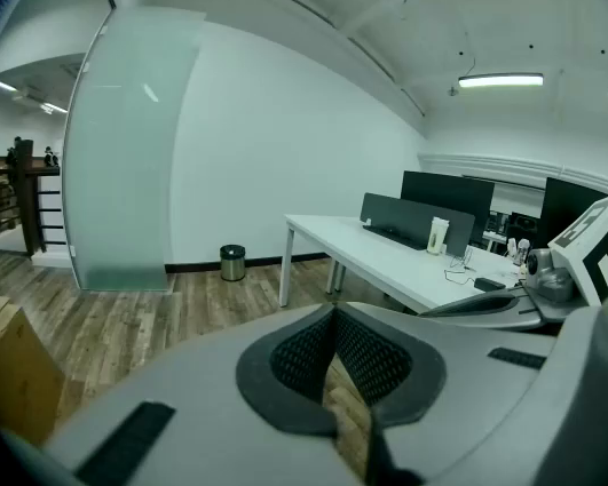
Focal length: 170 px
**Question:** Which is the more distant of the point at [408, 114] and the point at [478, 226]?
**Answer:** point at [408, 114]

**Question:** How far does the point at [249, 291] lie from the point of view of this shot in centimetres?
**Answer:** 158

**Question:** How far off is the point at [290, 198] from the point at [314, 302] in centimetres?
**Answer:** 112

